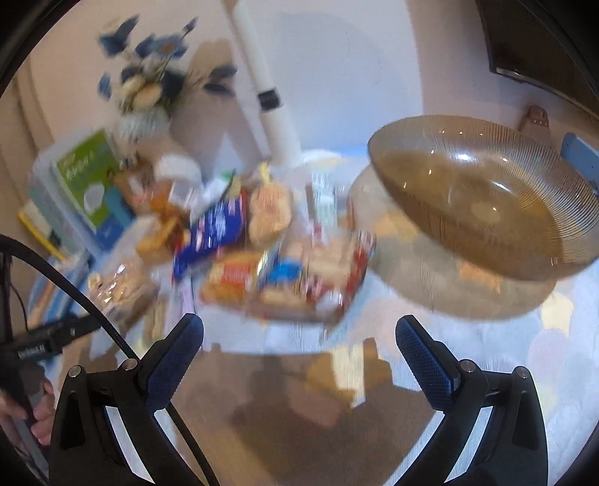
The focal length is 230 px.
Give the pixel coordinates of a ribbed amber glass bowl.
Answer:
(483, 194)

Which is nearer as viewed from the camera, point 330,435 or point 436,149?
point 330,435

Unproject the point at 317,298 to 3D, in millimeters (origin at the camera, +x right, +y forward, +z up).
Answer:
(14, 147, -31)

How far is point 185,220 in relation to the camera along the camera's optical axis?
285mm

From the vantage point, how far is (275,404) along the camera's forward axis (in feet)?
0.429

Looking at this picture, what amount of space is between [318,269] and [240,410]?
4.67 inches

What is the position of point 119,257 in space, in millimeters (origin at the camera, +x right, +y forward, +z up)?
(-326, 331, -14)

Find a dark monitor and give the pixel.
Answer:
(543, 41)

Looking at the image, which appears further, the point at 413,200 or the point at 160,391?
the point at 413,200

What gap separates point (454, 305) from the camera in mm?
129

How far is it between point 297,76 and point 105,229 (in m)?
0.506

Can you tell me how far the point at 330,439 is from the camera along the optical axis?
0.340ft

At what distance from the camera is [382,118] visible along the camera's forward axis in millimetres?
333

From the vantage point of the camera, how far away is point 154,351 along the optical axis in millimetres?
70

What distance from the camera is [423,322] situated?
133mm

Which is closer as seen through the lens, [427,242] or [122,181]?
[427,242]

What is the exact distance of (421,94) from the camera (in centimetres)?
28.2

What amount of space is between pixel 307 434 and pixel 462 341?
0.115 meters

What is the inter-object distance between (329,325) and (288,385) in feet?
0.174
